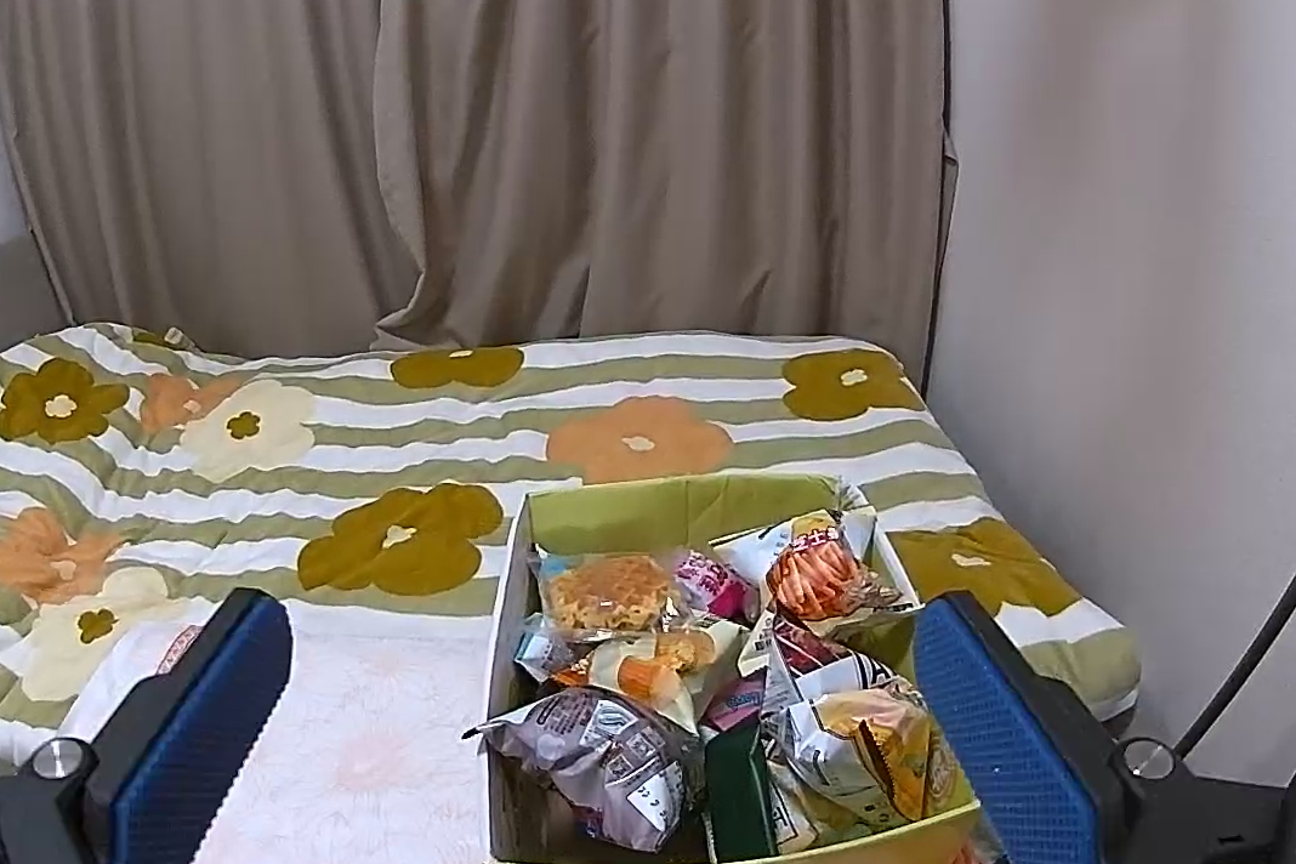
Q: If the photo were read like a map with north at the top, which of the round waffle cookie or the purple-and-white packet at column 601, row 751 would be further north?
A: The round waffle cookie
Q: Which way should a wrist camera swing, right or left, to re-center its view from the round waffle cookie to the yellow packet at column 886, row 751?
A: Right
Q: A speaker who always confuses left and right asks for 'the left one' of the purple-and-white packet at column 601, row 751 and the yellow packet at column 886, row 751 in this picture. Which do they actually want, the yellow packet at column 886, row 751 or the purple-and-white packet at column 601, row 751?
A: The yellow packet
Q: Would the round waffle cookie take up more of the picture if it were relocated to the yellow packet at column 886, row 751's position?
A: Yes
